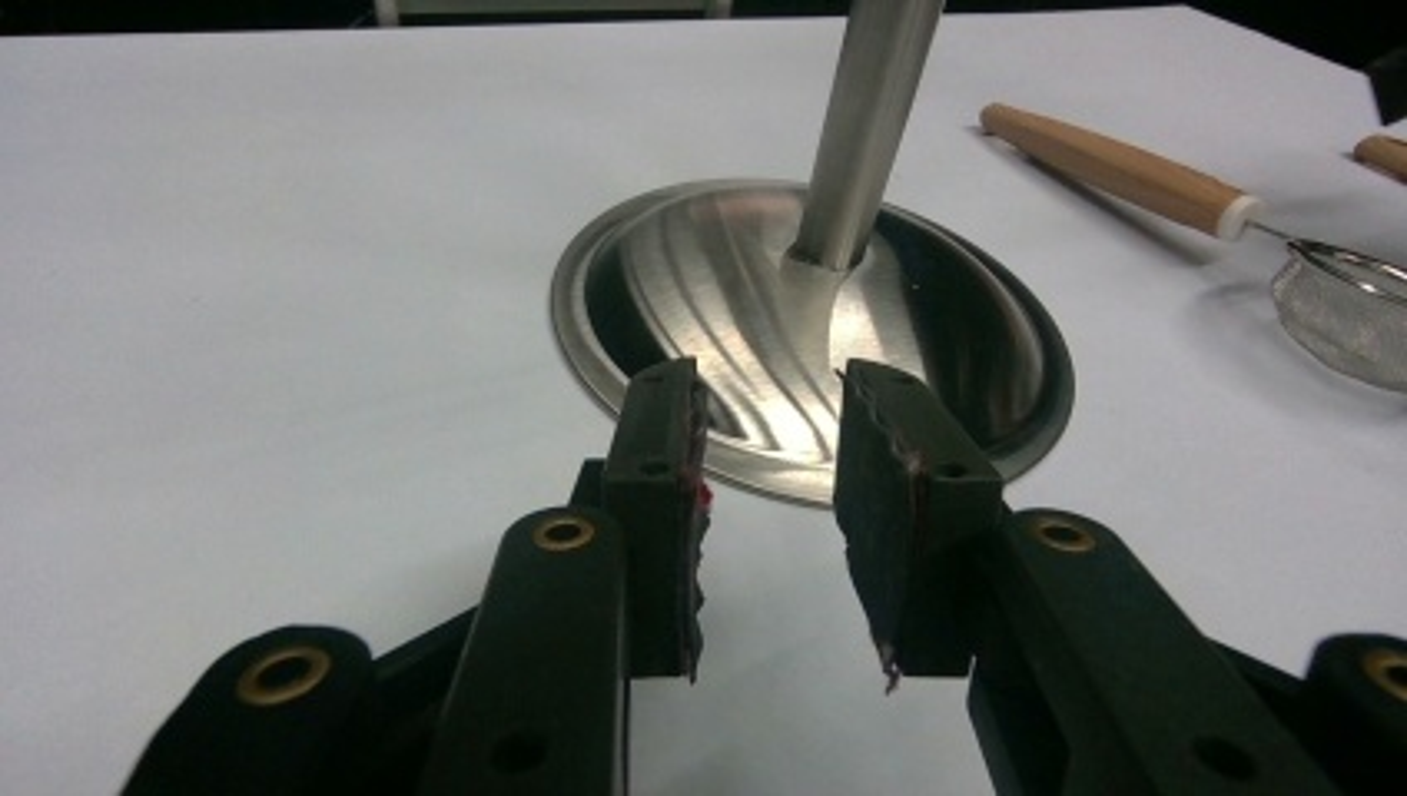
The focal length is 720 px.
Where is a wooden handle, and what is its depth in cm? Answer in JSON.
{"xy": [1169, 190], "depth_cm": 25.2}
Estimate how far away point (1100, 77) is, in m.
0.412
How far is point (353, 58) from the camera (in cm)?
30.4
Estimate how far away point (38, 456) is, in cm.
14.2
